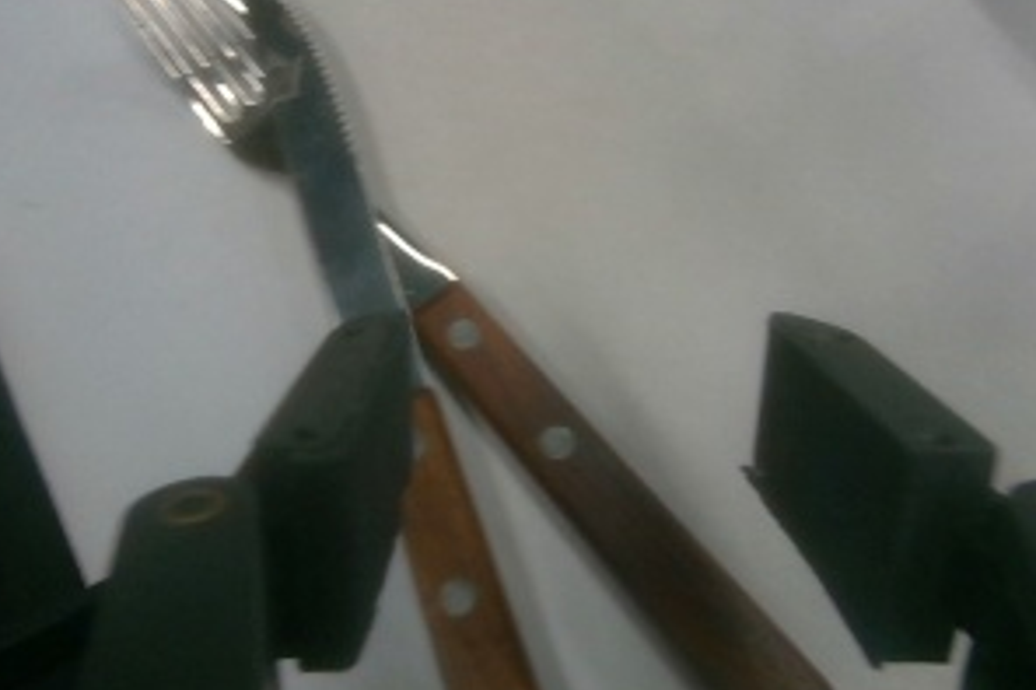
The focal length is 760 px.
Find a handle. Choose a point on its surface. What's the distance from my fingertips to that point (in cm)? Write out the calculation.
Where the fingertips would meet: at (577, 360), depth ≈ 11.2 cm
Handle: at (736, 656), depth ≈ 12.6 cm
Forward = object depth - fingertip depth = 12.6 - 11.2 = 1.4 cm
Right of the fingertips ≈ 2.8 cm
Down from the fingertips ≈ 5.0 cm
Distance = √(forward² + right² + down²) = √(1.4² + 2.8² + 5.0²) = 5.9 cm
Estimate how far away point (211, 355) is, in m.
0.157
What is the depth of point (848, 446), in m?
0.077
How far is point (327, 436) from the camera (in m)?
0.071
